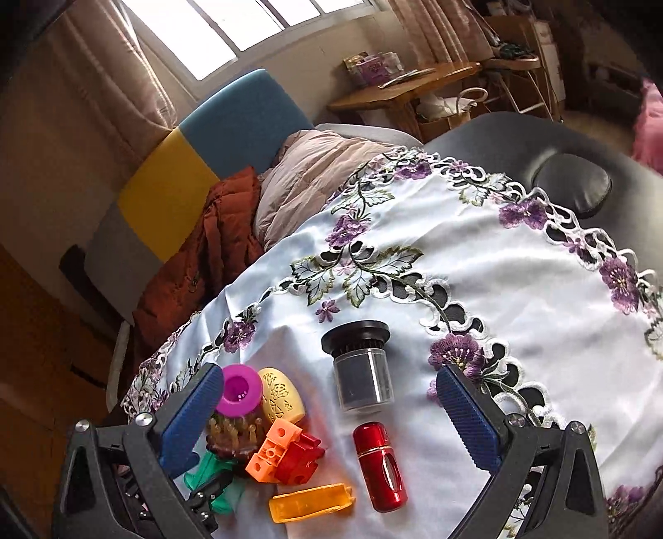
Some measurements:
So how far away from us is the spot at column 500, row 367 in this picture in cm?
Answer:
It's roughly 15.5 centimeters from the lens.
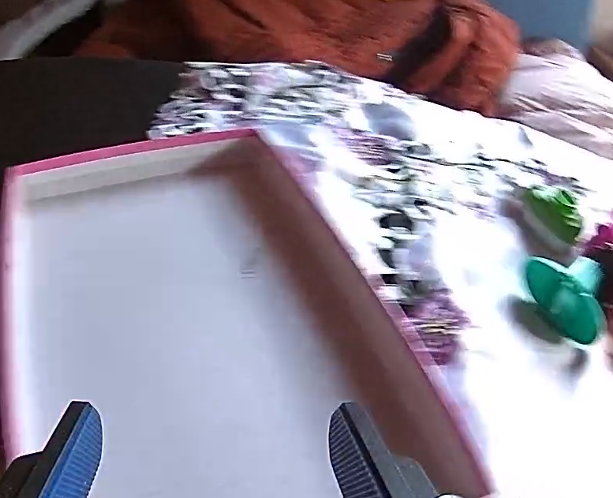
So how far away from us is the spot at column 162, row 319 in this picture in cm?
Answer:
It's roughly 25.4 centimeters from the lens.
